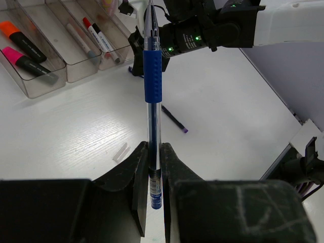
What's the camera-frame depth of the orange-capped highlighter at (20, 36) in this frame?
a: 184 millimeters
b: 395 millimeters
b

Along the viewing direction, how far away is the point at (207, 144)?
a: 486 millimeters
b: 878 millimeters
a

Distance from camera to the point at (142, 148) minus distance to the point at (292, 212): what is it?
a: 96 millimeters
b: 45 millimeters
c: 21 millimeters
a

